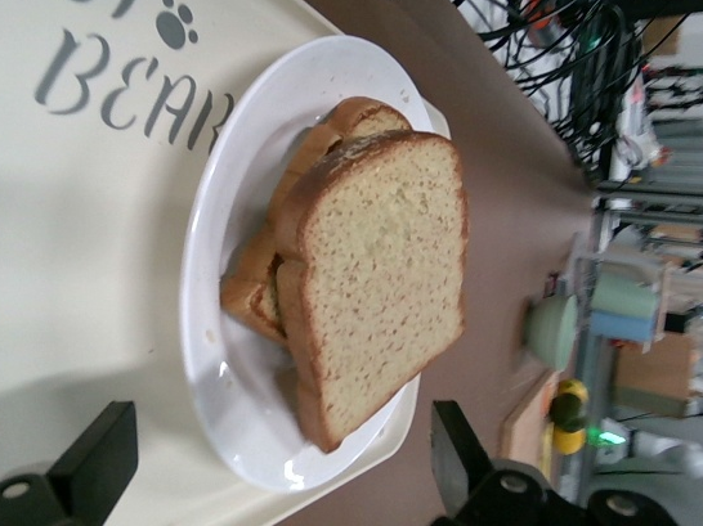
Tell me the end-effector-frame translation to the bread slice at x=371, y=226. Right by 3.3 centimeters, up by 5.6 centimeters, forward by 5.4 centimeters
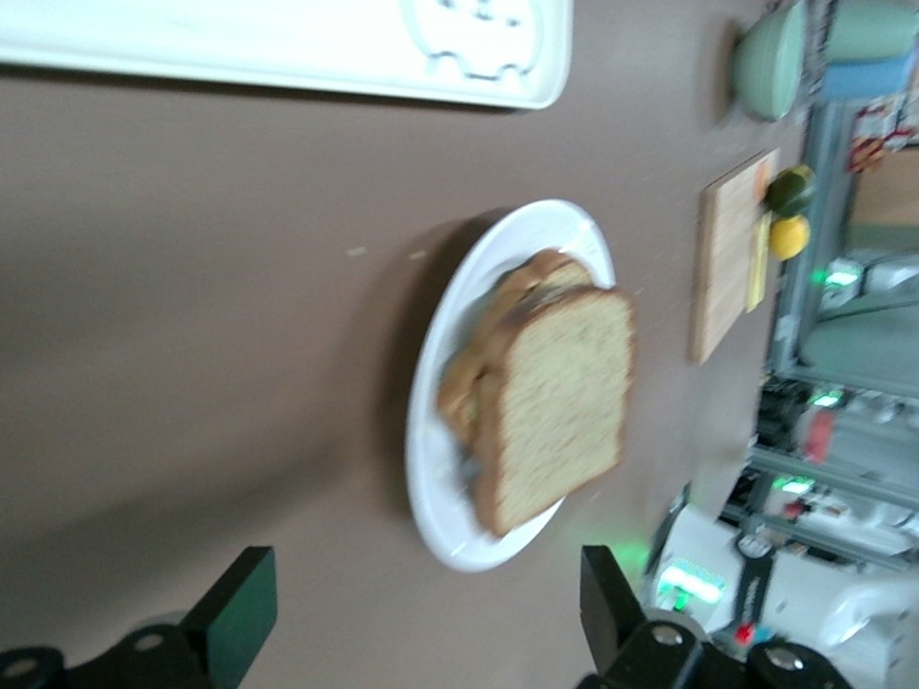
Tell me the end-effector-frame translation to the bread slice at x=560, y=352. Right by 6.1 centimeters, up by 5.0 centimeters, forward by 13.3 centimeters
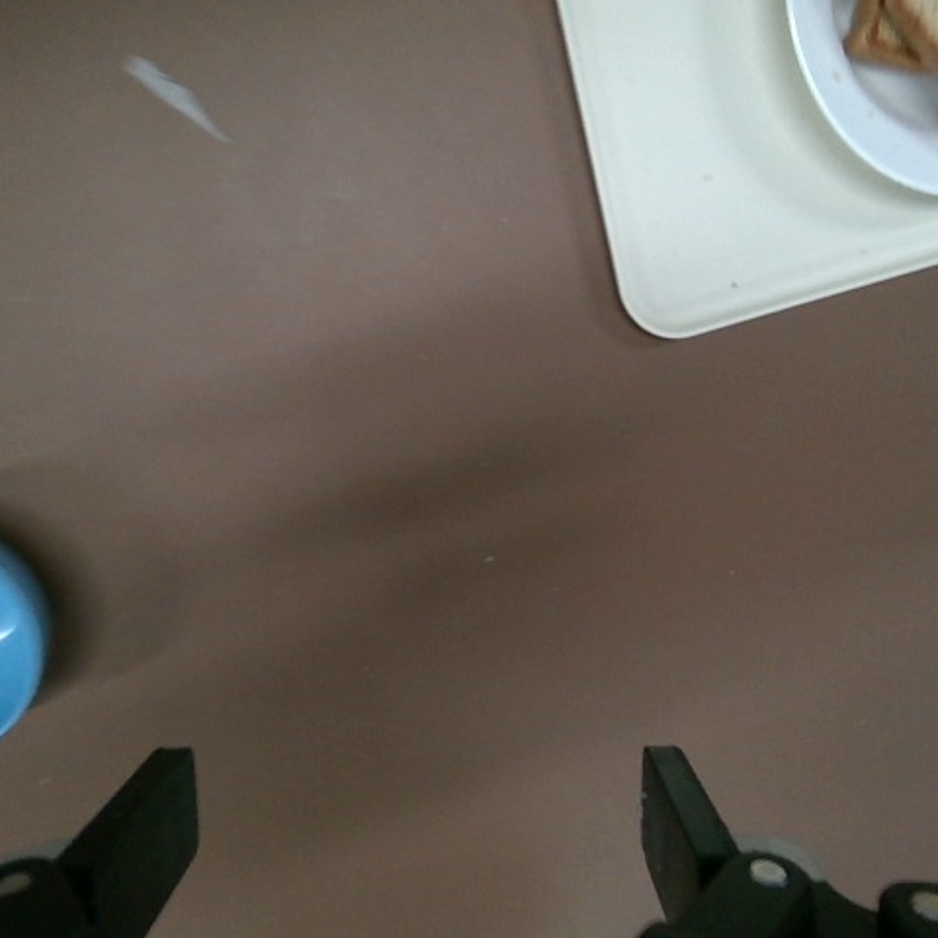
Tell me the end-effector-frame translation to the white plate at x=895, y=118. Right by 23.9 centimeters, up by 23.4 centimeters, forward by 26.1 centimeters
